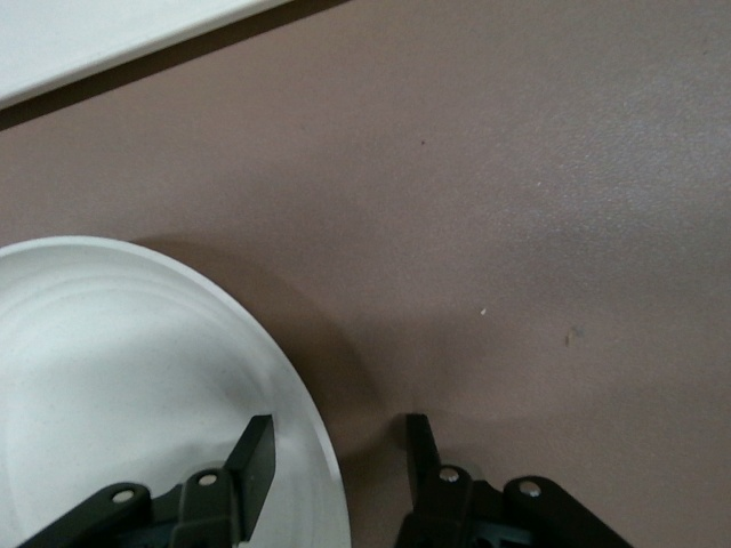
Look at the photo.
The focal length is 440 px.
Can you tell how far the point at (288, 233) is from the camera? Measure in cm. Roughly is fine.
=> 16
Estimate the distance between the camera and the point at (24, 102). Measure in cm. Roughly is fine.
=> 18
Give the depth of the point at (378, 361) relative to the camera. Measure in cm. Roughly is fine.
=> 16
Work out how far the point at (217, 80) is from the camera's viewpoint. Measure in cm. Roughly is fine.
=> 17
